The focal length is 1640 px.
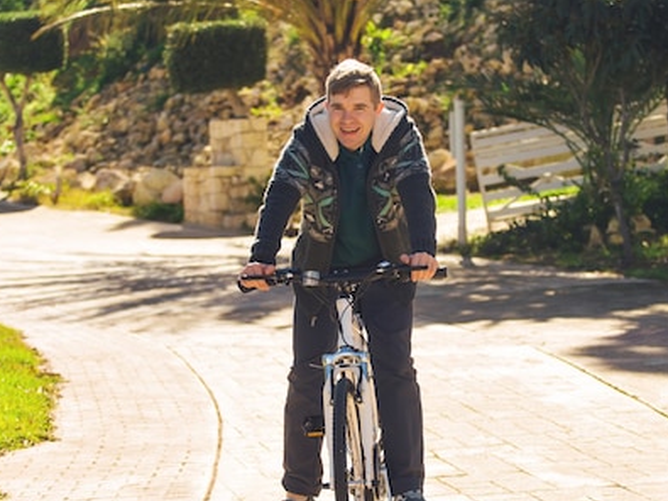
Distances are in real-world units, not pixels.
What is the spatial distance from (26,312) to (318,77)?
319 inches

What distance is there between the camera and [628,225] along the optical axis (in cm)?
1661

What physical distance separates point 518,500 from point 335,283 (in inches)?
67.2

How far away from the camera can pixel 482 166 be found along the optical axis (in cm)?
1880

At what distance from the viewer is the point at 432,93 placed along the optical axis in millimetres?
26540

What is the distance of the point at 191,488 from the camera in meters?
7.17

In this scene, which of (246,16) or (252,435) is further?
(246,16)

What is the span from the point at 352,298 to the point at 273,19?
52.6 ft

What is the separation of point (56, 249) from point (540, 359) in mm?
11152

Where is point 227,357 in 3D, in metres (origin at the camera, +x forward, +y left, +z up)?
(11.33, 0.74, -0.75)

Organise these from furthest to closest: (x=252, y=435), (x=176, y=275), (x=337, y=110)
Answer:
(x=176, y=275) → (x=252, y=435) → (x=337, y=110)

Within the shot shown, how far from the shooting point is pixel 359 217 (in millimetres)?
5807

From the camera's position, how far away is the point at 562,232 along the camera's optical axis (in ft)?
58.2

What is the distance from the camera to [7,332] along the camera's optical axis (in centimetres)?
1258

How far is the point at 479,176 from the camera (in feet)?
61.9

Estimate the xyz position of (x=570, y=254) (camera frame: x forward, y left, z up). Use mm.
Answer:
(17222, -2488, -45)

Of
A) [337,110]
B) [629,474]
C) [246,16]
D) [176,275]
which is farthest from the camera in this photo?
[246,16]

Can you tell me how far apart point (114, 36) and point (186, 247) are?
13803 mm

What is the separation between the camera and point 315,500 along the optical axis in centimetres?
643

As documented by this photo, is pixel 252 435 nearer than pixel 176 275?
Yes

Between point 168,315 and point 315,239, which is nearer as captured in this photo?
point 315,239

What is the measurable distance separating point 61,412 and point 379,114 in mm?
4273

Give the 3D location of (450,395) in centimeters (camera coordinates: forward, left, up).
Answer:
(934, -67, -83)
